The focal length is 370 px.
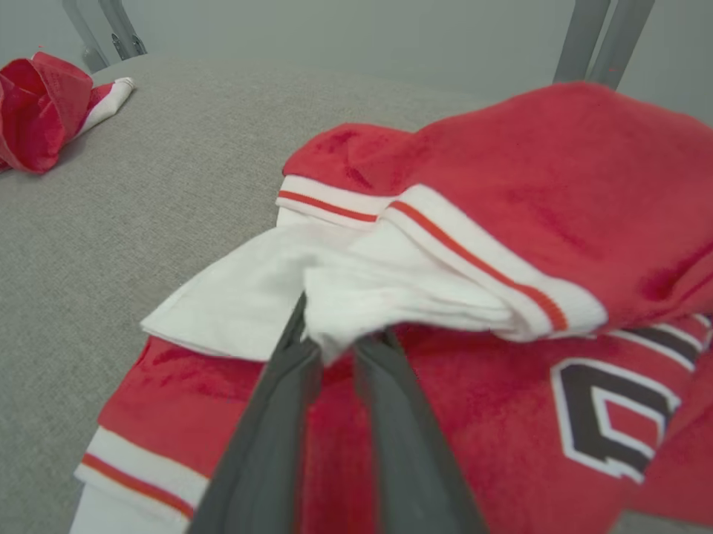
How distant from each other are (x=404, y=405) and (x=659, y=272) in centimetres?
7.1

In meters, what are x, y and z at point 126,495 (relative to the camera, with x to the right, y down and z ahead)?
(-0.073, 0.074, 0.109)

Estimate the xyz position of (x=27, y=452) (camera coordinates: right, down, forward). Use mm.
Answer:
(-130, 74, 130)

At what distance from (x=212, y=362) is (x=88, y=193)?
17.7cm

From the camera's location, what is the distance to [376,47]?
60.0 centimetres

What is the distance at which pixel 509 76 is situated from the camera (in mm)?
533

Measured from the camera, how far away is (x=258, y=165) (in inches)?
8.82

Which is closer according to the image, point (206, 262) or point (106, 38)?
point (206, 262)

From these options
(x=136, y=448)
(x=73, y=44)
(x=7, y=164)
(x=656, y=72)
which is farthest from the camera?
(x=73, y=44)

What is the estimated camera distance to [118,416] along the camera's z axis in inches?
4.77

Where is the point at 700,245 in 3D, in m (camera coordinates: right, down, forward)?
(0.085, -0.005, 0.095)

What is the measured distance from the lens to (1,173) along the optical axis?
0.260 meters

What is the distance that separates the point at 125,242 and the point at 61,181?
0.344 feet

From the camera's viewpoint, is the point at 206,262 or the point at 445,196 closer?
the point at 445,196

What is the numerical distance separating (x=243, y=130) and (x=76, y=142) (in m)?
0.148

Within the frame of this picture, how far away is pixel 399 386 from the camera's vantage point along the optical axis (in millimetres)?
70

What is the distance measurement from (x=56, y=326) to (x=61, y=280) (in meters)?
0.030

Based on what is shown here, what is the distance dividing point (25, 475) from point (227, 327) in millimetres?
102

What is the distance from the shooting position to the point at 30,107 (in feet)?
0.776

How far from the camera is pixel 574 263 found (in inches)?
3.60

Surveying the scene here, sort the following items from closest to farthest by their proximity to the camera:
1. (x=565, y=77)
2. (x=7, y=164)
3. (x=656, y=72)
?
(x=7, y=164) → (x=656, y=72) → (x=565, y=77)

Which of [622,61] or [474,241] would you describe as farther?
[622,61]

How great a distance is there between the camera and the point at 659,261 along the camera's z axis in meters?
0.092
